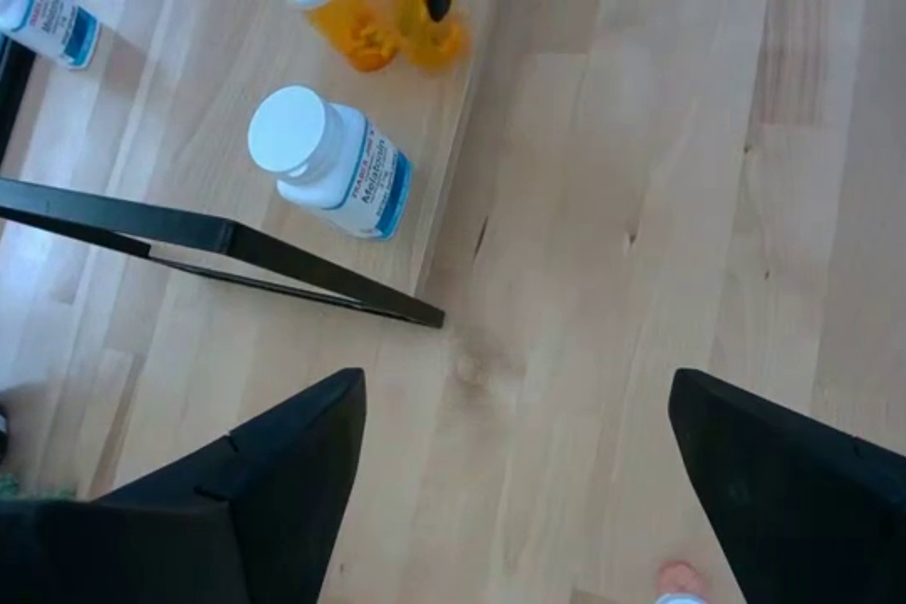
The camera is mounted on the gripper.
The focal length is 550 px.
> If horizontal pixel positions are counted from the image's right edge, is the tiny bottle located at (348, 26)'s value smaller or larger than the gripper's?
[a] smaller [b] larger
b
> After mirroring the image left-to-right, on which side of the gripper, right or left, would the tiny bottle located at (348, 26) sit?
[a] left [b] right
b
